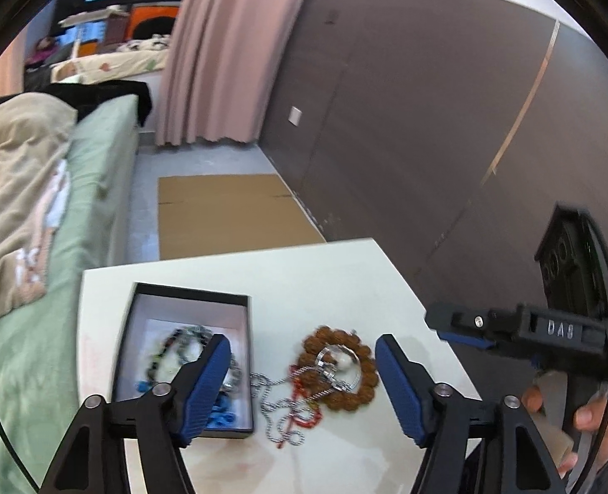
**Question:** distance camera the white table at [341, 281]
Measure in cm. Round it.
**Answer:** 34

**Question:** Report the point-to-point distance between the black box at [192, 299] and the white table at [341, 281]. Measure in cm. Round it.
**Answer:** 20

**Question:** I'm trying to figure out how much farther back the surface at [486, 394] is than the black box at [192, 299]. Any idea in cm? Round it.
**Answer:** 30

**Question:** closer to camera: the surface at [413, 330] or the surface at [494, 248]?
**Answer:** surface at [413, 330]

**Question:** Distance of the surface at [479, 375] from camera < 30 cm? Answer yes or no.
**Answer:** no

**Question:** Judging by depth only, is the surface at [346, 128] nearer to the viewer than the green-sheeted bed at [90, 213]? Answer yes or no.
**Answer:** no

